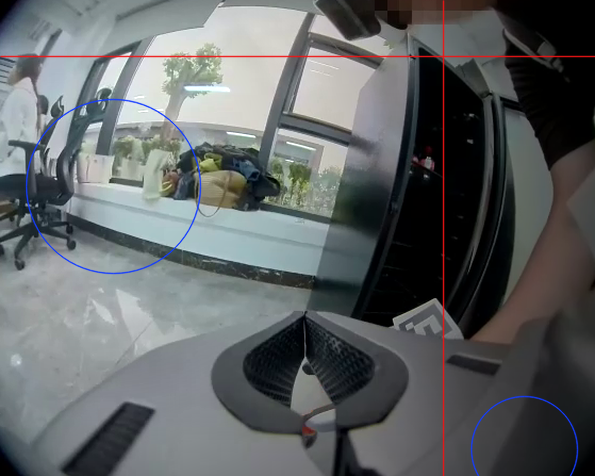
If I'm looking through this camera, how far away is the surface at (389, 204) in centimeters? 36.4 cm
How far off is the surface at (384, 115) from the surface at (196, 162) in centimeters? 102.2 cm
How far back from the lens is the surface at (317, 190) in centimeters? 116.6 cm
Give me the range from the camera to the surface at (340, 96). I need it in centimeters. 99.3 cm
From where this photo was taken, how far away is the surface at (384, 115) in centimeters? 38.1 cm
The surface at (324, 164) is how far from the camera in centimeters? 112.4 cm
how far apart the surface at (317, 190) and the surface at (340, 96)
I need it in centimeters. 79.3 cm
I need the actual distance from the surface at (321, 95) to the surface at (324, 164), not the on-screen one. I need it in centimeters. 56.5 cm
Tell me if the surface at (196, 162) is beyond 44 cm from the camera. yes
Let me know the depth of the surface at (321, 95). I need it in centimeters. 98.2 cm
